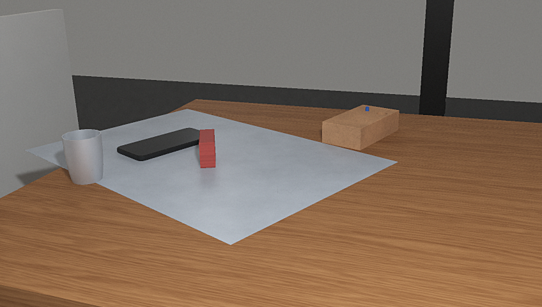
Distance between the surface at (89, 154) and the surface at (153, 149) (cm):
13.3 centimetres
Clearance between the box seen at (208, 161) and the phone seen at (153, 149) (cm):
3.5 centimetres
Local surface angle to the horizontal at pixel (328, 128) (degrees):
90°
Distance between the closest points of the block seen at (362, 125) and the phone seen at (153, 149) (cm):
17.5 centimetres
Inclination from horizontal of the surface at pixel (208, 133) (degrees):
0°
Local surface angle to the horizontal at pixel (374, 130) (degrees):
90°
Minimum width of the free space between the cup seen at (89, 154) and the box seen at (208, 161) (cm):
12.8 centimetres
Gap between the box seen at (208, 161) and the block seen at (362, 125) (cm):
17.0 centimetres
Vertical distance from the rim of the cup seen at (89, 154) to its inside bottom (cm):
5.7 centimetres
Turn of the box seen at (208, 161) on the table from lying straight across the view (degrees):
84°
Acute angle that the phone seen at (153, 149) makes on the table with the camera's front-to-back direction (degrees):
45°
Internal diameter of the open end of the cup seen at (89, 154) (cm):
4.7 centimetres
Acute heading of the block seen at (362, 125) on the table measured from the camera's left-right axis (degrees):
52°
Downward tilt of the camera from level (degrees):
19°
